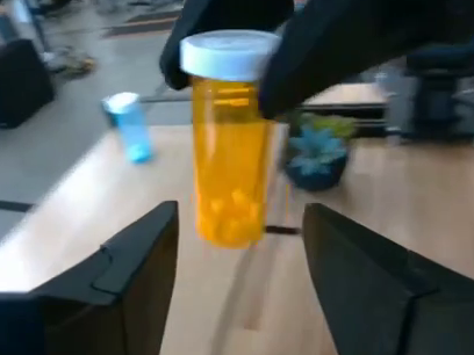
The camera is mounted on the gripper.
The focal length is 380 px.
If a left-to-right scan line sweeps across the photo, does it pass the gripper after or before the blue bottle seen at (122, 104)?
After
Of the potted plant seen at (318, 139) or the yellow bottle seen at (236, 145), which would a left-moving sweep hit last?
The yellow bottle
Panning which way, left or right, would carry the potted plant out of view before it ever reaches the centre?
Left
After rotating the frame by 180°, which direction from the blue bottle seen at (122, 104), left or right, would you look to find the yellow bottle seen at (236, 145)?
Left
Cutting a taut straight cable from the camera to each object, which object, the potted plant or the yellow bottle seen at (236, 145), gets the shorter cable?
The yellow bottle
